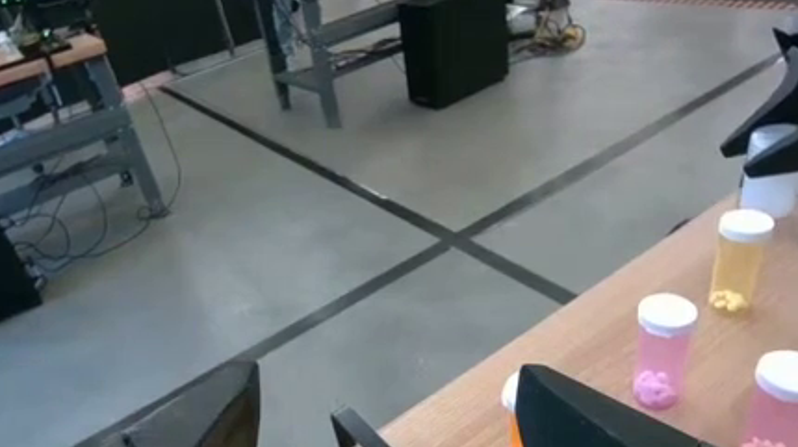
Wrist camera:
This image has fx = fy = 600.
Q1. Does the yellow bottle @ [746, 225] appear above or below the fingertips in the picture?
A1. In the picture, the yellow bottle @ [746, 225] is above the fingertips.

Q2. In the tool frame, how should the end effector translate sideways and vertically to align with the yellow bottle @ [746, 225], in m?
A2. It's 0.222 m right and 0.028 m down in the gripper's frame.

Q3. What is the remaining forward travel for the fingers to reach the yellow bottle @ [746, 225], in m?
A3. Around 0.242 m forward.

